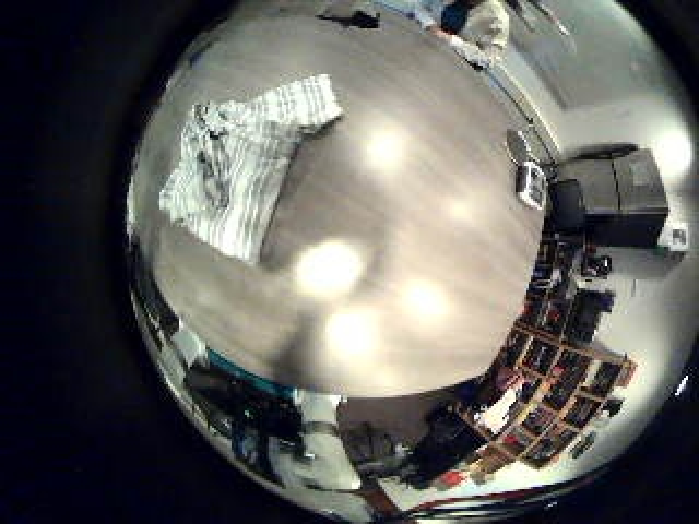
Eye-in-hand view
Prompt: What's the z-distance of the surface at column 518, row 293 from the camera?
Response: 54.9 cm.

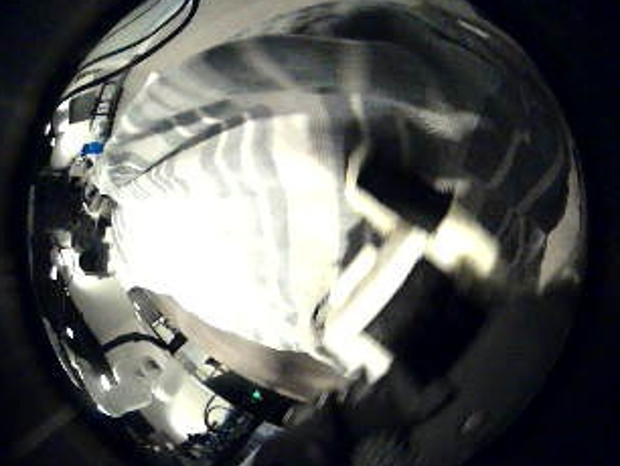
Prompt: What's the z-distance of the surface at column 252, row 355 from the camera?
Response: 18.9 cm.

